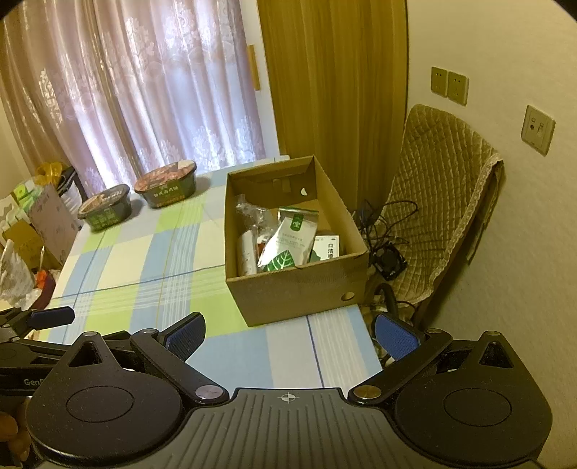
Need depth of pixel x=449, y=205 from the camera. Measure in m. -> around 0.669 meters
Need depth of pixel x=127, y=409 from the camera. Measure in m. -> around 0.044 meters
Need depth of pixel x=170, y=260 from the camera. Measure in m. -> around 0.609 meters
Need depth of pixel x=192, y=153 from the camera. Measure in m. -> around 1.662 meters
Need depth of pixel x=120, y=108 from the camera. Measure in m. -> around 1.266 meters
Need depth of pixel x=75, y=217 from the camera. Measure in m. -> around 1.368 meters
